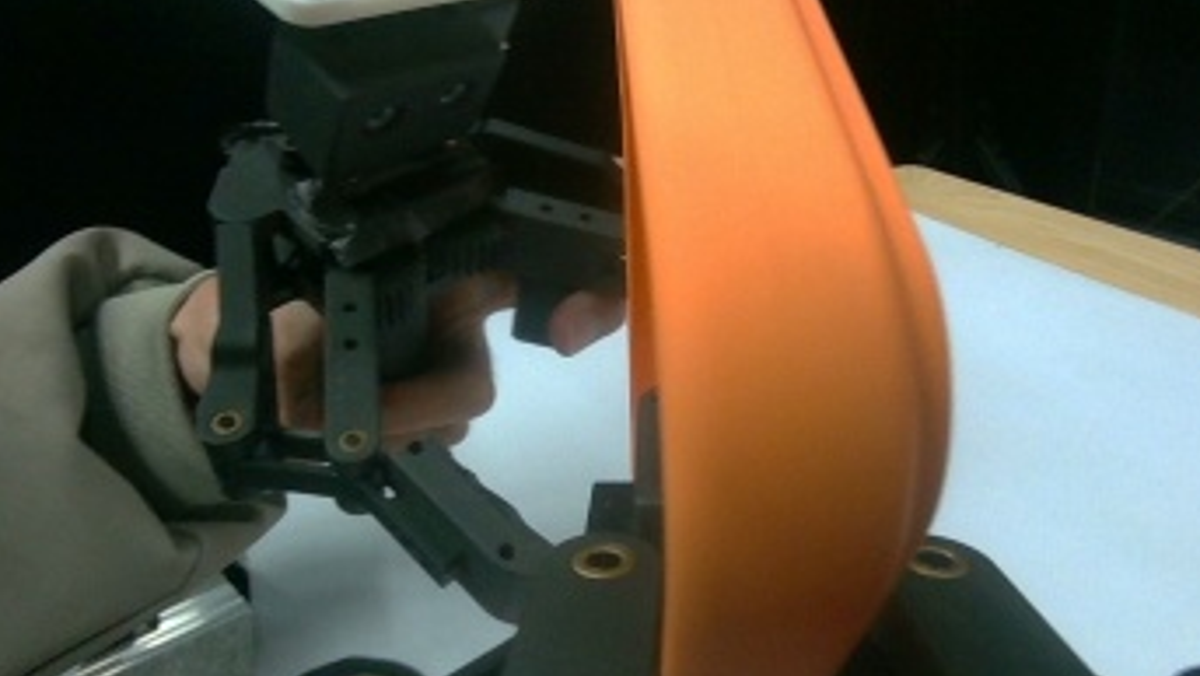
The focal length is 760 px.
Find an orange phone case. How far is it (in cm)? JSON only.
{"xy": [788, 320], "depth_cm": 4.5}
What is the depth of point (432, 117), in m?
0.183
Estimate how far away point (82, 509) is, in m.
0.239
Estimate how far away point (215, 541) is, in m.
0.267
